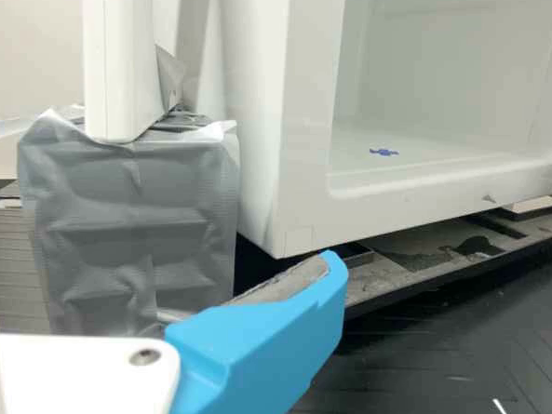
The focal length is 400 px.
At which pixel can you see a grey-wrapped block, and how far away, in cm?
[128,228], 19.2 cm

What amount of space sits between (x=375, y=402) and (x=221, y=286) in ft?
0.312

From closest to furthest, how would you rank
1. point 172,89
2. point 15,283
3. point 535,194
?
1. point 172,89
2. point 15,283
3. point 535,194

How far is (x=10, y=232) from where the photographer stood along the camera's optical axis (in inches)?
13.82

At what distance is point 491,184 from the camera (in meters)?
0.307

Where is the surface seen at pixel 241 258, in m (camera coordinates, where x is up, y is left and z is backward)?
(-0.032, 0.022, -0.253)

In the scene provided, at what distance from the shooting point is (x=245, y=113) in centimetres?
22.7

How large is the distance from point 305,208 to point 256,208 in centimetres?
2.8

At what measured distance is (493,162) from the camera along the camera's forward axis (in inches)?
12.58

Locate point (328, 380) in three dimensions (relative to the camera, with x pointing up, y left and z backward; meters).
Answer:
(-0.088, -0.026, -0.207)

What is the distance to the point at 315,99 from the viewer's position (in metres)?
0.205

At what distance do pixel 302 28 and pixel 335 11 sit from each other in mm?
19

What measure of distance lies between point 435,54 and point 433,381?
0.322 m

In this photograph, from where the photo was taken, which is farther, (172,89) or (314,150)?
(172,89)

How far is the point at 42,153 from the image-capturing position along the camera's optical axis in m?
0.172

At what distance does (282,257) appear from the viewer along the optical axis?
229 millimetres

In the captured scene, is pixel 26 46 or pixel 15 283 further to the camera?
pixel 26 46

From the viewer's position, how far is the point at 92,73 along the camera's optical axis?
0.170 metres
